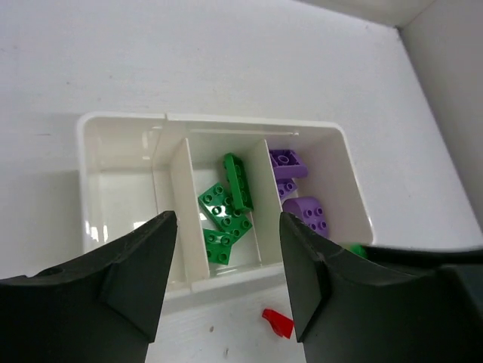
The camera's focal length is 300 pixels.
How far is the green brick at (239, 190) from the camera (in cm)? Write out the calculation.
True span ≈ 6.7 cm
Edges: (230, 153), (245, 211)
Span in pixels = √((245 - 230)² + (211 - 153)²) = 60 px
Depth = focal length × true span / span in pixels = 300 × 6.7 / 60 = 33.5 cm
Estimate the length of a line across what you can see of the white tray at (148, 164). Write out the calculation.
True span ≈ 14.4 cm
Edges: (225, 116), (225, 286)
Span in pixels = 286 - 116 = 170 px
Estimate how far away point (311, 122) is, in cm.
31.4
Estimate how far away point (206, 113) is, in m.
0.375
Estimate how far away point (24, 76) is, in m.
0.294
